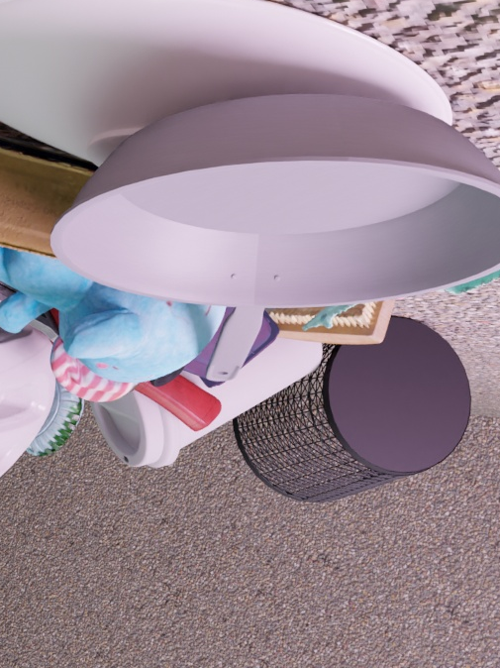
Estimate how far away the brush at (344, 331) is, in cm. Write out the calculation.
Edge pixels: (268, 313), (394, 304)
True size parallel to the image plane ≈ 11.5 cm
Size in the image = sqrt((394 - 268)^2 + (313 - 304)^2) = 126 px
Focal length ≈ 910 px
Depth = focal length * true size / size in the image = 910 * 11.5 / 126 = 83.1 cm
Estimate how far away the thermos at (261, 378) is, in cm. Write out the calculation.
Edge pixels: (100, 431), (322, 352)
True size parallel to the image plane ≈ 23.4 cm
Size in the image = sqrt((322 - 100)^2 + (431 - 352)^2) = 236 px
Depth = focal length * true size / size in the image = 910 * 23.4 / 236 = 90.2 cm
